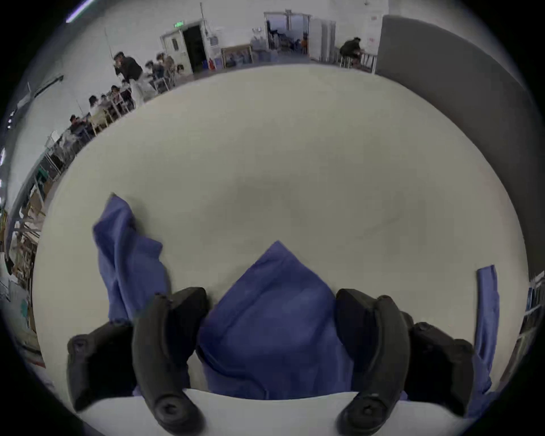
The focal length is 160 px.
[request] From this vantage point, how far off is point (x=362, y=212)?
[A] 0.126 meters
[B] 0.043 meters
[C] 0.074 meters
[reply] A
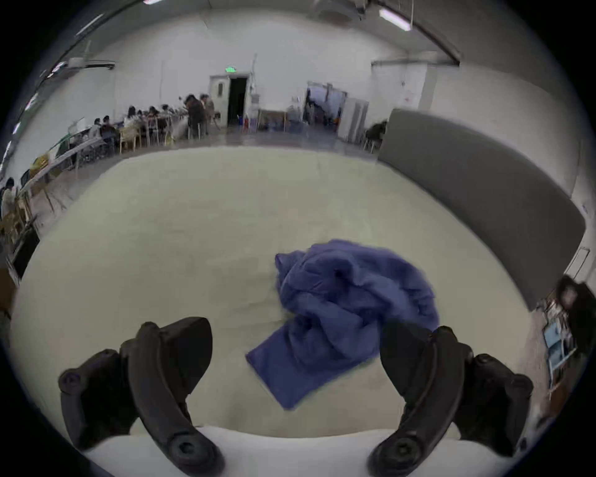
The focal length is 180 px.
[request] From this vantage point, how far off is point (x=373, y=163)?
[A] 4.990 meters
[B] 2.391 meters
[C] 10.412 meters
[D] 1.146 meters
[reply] D
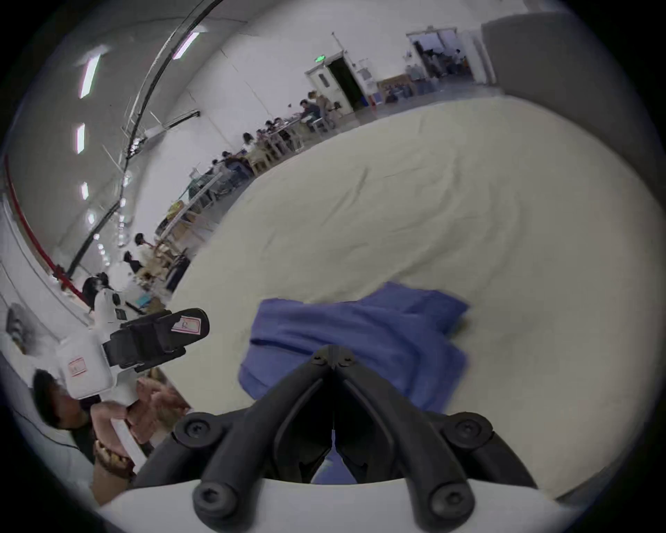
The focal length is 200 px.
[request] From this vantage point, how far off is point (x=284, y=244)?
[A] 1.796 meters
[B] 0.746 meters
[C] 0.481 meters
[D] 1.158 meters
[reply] C
